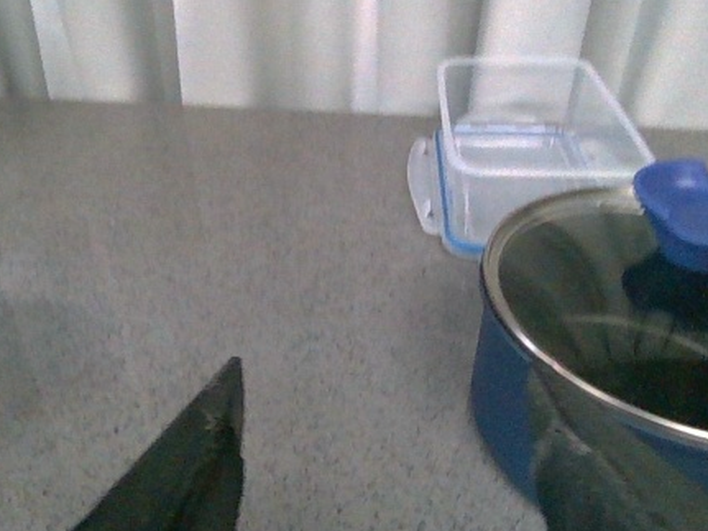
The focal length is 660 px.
depth offset the spot at pixel (202,99) relative to the spot at pixel (344,451) (centimetres): 35
measured depth of the spot at pixel (395,372) (centimetres): 38
depth of the spot at pixel (45,521) (centimetres): 29
estimated 3D distance, the spot at pixel (243,138) to the spot at pixel (202,99) (centimetres): 10
farther item, the spot at pixel (483,433) vs the spot at pixel (243,138): spot at pixel (243,138)
distance between the spot at pixel (45,521) and the spot at pixel (695,178) (centimetres): 33
straight-line distance the spot at pixel (395,372) to the spot at pixel (344,451) (centimetres): 6
the spot at pixel (695,178) distance to camera (centimetres): 29
